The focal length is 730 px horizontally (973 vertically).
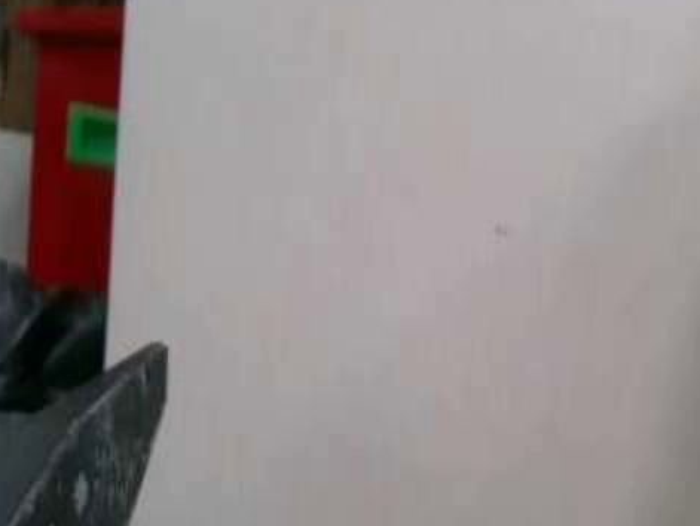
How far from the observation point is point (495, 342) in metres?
0.47

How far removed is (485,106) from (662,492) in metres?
0.22

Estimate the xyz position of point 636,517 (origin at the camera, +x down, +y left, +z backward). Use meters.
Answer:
(0.126, -0.189, -0.457)

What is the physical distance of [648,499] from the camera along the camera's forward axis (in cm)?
45.5

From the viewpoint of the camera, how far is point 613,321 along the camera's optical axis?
458 millimetres

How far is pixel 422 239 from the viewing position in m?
0.48

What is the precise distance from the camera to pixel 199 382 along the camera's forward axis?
52.4 cm

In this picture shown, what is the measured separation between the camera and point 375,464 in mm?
497

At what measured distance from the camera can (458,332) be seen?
481 mm

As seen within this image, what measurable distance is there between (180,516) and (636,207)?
35.7 centimetres

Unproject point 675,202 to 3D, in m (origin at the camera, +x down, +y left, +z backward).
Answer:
(-0.028, -0.204, -0.447)

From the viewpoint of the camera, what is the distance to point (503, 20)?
0.47 m

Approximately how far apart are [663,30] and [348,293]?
0.776ft

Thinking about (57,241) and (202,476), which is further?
(57,241)

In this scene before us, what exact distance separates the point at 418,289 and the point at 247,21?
7.01 inches

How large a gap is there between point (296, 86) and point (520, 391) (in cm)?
21.4

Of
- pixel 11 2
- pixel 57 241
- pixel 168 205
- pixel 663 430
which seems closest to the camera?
pixel 663 430

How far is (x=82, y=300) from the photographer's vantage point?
2.009 feet

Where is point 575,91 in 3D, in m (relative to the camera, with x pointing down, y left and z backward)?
(-0.081, -0.143, -0.459)

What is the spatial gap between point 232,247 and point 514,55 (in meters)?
0.21

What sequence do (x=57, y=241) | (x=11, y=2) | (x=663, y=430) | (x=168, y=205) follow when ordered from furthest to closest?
(x=11, y=2), (x=57, y=241), (x=168, y=205), (x=663, y=430)

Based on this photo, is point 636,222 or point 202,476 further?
point 202,476
